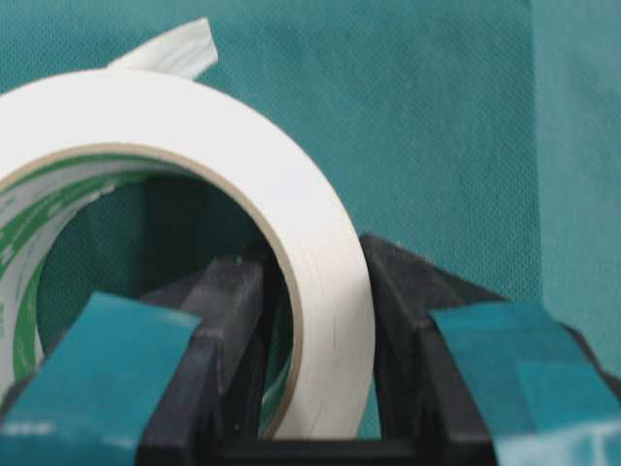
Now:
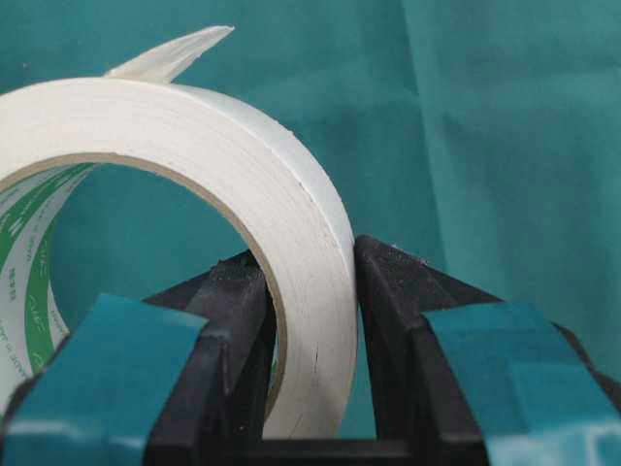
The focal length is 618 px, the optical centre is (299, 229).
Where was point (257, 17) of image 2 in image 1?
out of view
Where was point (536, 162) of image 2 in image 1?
out of view
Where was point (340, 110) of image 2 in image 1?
out of view
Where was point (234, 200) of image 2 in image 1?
moved
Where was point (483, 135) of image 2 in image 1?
out of view
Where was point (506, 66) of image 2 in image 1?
out of view
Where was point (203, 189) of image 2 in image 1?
moved
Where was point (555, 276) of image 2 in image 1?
out of view
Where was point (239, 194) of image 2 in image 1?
moved
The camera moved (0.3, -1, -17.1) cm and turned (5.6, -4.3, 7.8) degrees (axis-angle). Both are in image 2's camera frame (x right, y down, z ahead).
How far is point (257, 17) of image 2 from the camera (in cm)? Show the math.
Match in image 1: out of view, so can't triangulate
Depth by eye ~ 36.0 cm
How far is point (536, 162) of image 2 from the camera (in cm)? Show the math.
Match in image 1: out of view, so can't triangulate
Depth by eye ~ 33.1 cm
